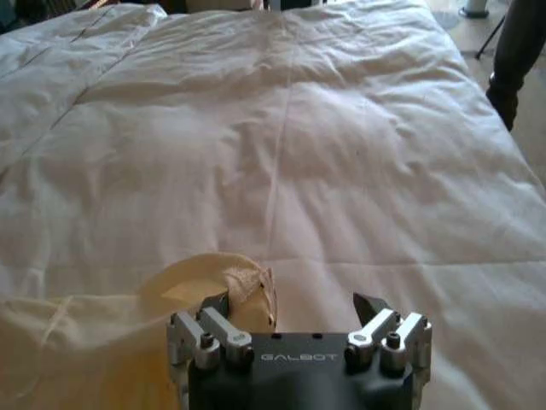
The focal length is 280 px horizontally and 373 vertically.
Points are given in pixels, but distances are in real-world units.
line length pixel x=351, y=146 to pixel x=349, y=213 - 5.1 inches
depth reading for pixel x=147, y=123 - 25.7 inches
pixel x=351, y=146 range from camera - 20.0 inches
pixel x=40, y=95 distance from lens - 28.3 inches
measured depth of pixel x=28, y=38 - 36.8 inches
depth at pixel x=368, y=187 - 17.6 inches
